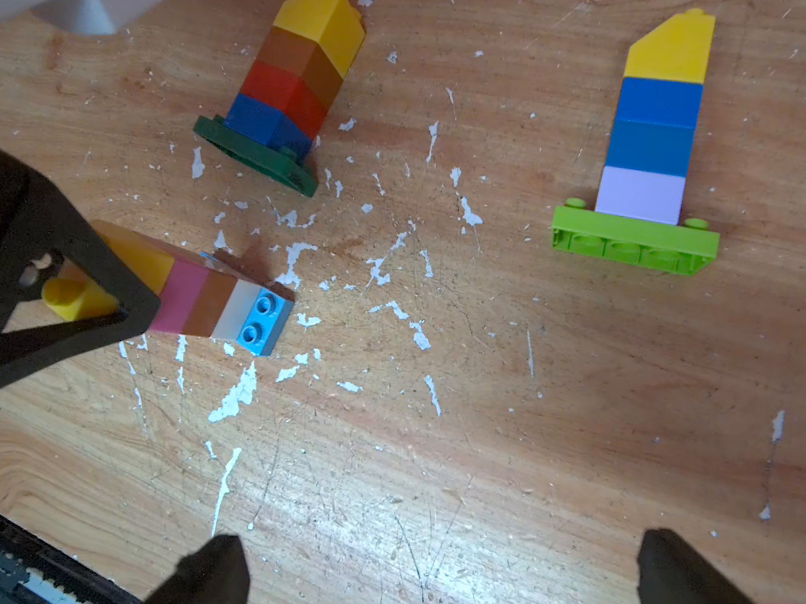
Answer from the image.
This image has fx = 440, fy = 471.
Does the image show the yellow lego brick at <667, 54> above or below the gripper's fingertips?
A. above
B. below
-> A
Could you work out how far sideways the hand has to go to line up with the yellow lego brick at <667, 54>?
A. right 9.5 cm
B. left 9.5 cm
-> A
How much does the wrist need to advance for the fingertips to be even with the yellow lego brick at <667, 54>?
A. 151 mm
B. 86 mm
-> A
